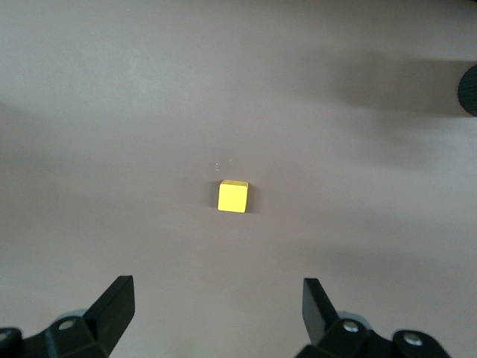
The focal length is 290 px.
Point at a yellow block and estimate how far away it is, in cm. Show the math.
Position in the image: (232, 192)
Edge pixels: (219, 194), (247, 197)
Size in pixels = sqrt((247 - 219)^2 + (197 - 194)^2) = 28 px
Actual size: about 5.0 cm
Depth = focal length * actual size / size in pixels = 290 * 5.0 / 28 = 51.8 cm
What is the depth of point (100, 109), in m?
0.571
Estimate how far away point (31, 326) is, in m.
0.667
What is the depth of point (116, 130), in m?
0.575
